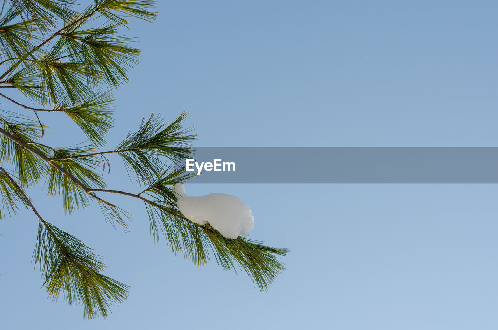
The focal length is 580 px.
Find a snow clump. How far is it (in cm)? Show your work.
Pixel: (216, 211)
Opposite edges: (172, 190), (253, 225)
Apparent size = √((253 - 172)² + (225 - 190)²) = 88 px
Real size ≈ 15.5 cm
Depth = focal length × real size / apparent size = 580 × 15.5 / 88 = 102.2 cm
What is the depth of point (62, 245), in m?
1.198
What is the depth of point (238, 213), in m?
1.013
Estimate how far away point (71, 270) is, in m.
1.183
